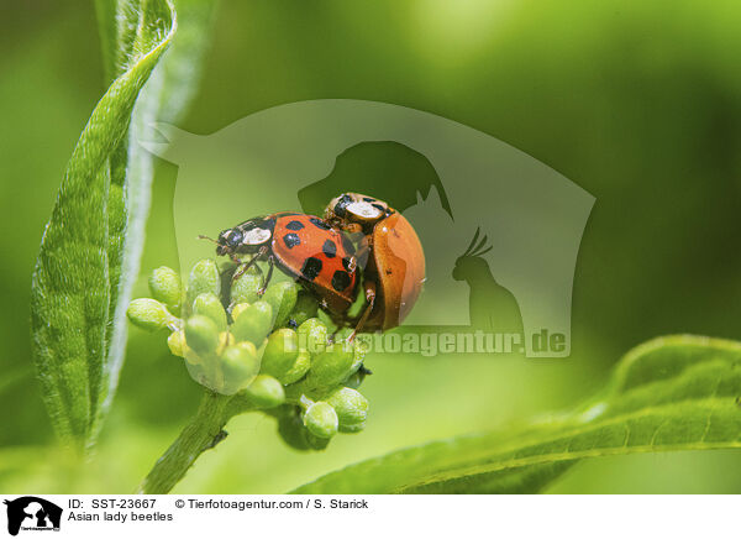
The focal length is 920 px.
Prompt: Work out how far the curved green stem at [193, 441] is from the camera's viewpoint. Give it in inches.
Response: 1.6 inches

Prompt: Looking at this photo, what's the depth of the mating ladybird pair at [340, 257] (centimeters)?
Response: 4.7 centimeters

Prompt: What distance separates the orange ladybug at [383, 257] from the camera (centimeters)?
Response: 4.8 centimeters

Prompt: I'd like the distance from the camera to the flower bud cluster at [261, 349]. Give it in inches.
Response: 1.6 inches

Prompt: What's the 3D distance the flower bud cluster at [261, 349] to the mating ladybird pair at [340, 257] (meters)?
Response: 0.009 meters

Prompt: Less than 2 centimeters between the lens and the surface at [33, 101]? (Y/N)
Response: N

